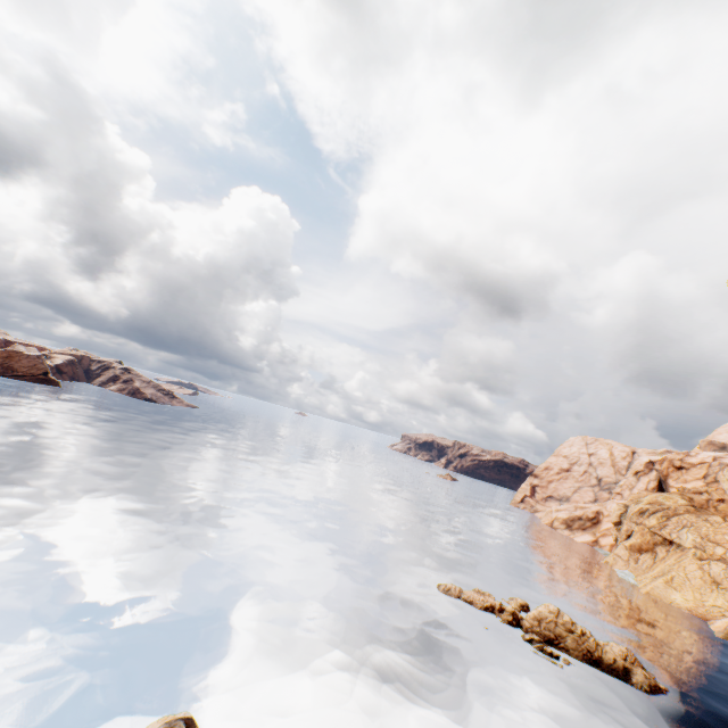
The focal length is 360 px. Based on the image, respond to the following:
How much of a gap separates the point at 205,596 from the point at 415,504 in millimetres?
55270

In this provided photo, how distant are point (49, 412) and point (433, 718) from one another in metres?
78.0

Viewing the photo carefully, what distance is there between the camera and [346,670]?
67.8ft

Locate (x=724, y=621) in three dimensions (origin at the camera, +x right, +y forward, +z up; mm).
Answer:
(45033, 45531, -32228)

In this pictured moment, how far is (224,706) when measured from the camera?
53.3ft

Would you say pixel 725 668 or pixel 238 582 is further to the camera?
pixel 725 668

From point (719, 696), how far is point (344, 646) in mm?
31809

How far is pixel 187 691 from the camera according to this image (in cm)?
1652

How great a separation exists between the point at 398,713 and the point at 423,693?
262cm

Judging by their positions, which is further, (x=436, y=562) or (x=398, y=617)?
(x=436, y=562)

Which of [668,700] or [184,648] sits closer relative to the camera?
[184,648]

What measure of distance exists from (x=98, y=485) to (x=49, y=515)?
961 cm

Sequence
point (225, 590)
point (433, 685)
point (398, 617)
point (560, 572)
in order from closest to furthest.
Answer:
point (433, 685) < point (225, 590) < point (398, 617) < point (560, 572)

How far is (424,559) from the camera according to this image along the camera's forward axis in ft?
140

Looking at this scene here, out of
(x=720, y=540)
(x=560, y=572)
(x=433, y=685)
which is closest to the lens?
(x=433, y=685)

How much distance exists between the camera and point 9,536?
2470cm

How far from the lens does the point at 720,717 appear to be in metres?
26.3

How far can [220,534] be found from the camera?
34281mm

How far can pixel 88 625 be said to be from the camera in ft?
61.7

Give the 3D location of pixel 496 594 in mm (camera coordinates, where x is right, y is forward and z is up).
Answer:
(13800, 37906, -23988)

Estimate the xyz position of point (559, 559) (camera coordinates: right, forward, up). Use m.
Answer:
(32.36, 60.38, -32.36)

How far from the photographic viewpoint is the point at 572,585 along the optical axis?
158 feet

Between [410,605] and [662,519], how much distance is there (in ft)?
200
